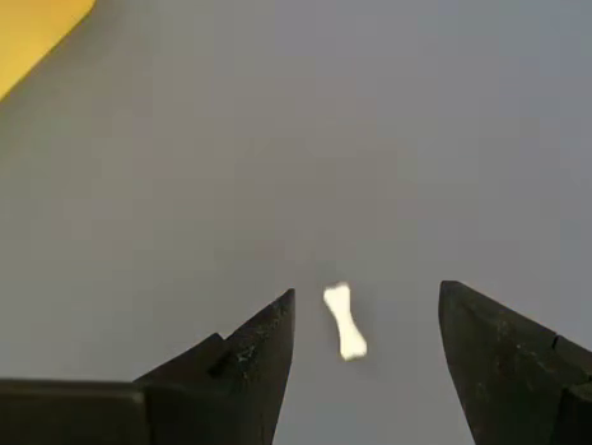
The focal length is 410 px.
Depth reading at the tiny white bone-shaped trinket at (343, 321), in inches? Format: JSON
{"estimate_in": 5.7}
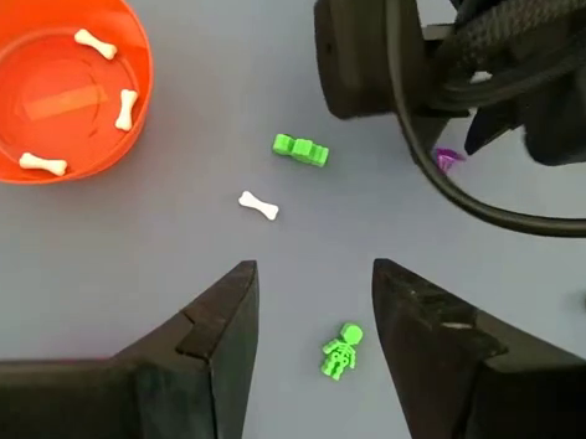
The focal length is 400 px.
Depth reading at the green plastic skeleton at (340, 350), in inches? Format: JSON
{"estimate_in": 9.8}
